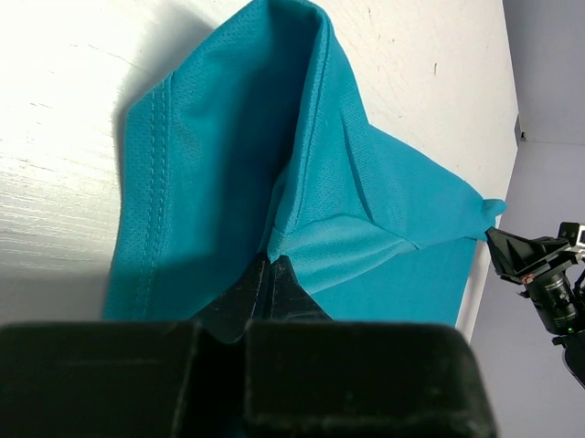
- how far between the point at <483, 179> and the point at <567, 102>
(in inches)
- Roughly 10.8 inches.
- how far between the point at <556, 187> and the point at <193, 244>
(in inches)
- Roughly 35.8 inches.
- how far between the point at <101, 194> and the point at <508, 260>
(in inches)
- Roughly 23.8 inches.
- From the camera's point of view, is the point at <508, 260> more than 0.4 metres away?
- Yes.
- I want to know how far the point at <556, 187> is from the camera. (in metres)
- Roughly 0.787 metres.
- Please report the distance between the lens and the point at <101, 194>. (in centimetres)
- Roughly 11.4 centimetres.
